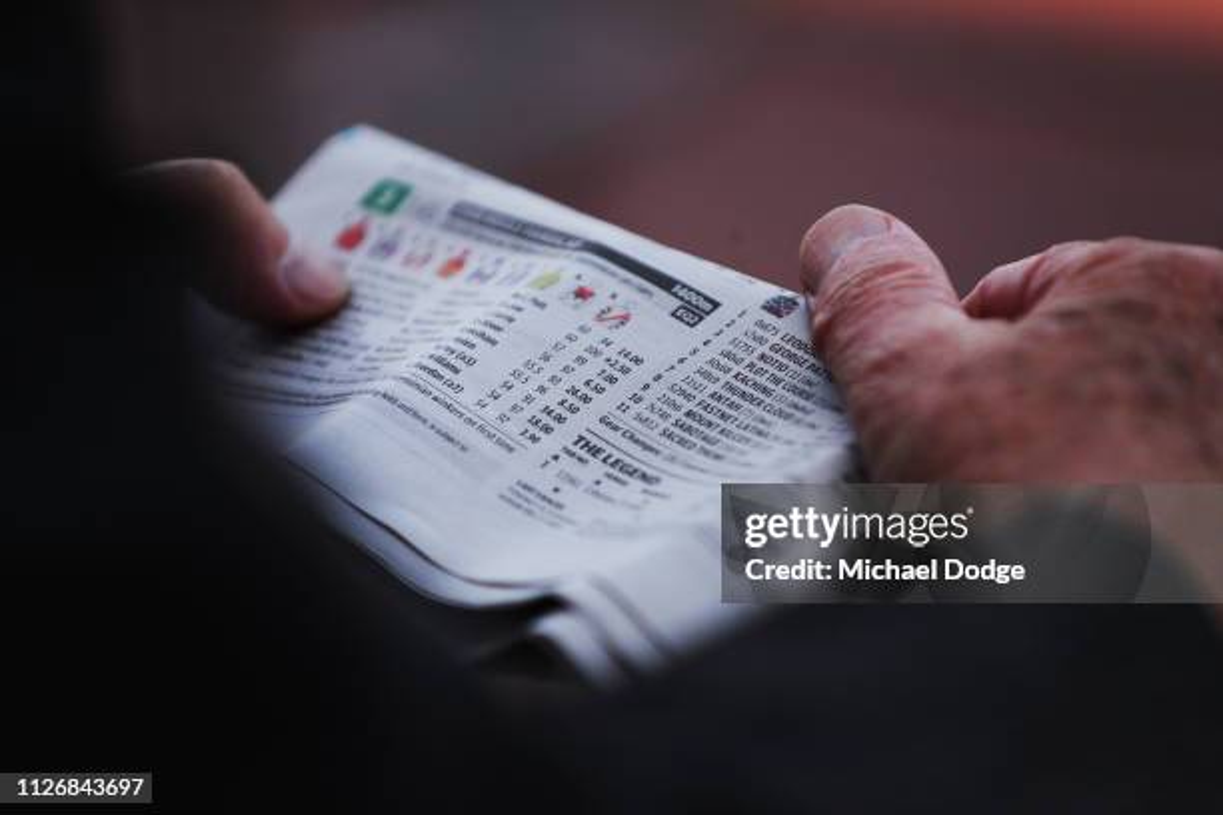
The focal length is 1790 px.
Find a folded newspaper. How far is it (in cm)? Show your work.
Position in the image: (530, 402)
Edges: (278, 210), (830, 480)
Span in pixels = √((830 − 278)² + (480 − 210)²) = 614 px
Real span ≈ 16.0 cm
Depth = focal length × real span / span in pixels = 1790 × 16.0 / 614 = 46.6 cm
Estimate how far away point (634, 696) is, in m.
0.375
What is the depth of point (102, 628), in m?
0.339
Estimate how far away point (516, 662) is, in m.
0.405
